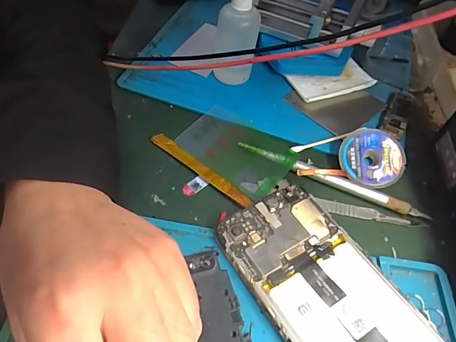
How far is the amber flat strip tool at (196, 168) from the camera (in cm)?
26.1
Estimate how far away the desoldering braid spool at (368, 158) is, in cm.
26.1
